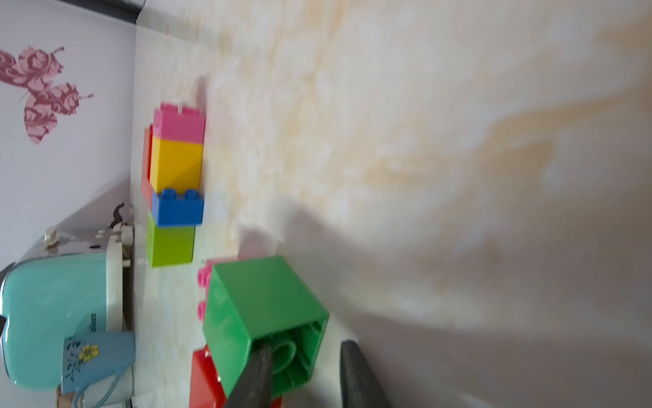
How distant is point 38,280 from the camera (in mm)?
468

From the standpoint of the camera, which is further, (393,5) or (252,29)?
(252,29)

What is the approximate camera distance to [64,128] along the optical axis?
0.571m

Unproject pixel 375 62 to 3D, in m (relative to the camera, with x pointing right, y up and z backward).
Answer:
(0.015, 0.040, -0.089)

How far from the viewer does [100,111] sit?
1.975 ft

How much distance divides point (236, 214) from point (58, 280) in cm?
54.1

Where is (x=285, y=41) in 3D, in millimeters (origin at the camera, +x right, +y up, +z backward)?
(-19, 68, -127)

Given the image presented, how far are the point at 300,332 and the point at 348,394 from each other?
3.2 cm

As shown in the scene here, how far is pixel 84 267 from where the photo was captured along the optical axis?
50.4cm

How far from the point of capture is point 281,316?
9.7 centimetres

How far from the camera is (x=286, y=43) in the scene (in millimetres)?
127

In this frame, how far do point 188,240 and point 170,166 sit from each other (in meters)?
0.059

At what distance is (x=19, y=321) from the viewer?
1.512 ft

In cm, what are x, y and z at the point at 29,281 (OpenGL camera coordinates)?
(-50.7, -12.3, -46.2)

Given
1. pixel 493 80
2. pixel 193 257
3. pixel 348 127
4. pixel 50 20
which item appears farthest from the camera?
pixel 50 20

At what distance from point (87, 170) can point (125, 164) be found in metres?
0.074

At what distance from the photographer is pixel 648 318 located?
0.160 feet

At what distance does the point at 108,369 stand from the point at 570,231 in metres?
0.654

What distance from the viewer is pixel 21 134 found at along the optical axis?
532 mm

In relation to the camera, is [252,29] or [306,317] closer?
[306,317]

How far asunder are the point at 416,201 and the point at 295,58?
0.080 meters

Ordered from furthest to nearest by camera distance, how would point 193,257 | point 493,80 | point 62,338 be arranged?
point 62,338, point 193,257, point 493,80

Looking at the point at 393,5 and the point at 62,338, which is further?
the point at 62,338
